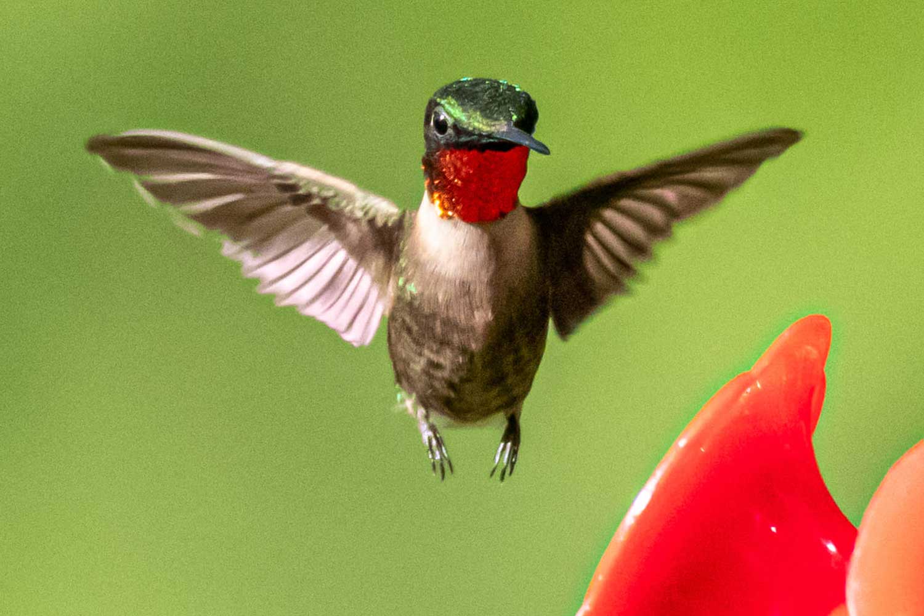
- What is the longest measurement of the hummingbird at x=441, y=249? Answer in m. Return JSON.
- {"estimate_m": 0.09}
